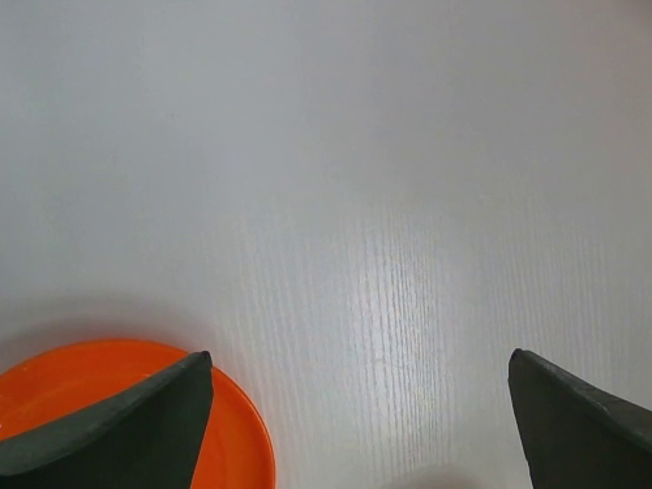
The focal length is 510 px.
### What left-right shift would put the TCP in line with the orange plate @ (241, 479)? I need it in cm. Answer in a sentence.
Laterally, the orange plate @ (241, 479) lies away from the gripper tips by 6.4 cm to the left.

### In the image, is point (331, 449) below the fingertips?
Yes.

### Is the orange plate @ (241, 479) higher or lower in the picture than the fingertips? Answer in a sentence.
In the picture, the orange plate @ (241, 479) appears lower than the fingertips.

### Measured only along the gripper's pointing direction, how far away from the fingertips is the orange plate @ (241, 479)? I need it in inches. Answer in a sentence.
Only counting the approach direction, the orange plate @ (241, 479) is forward of the fingertip plane by 0.7 in.

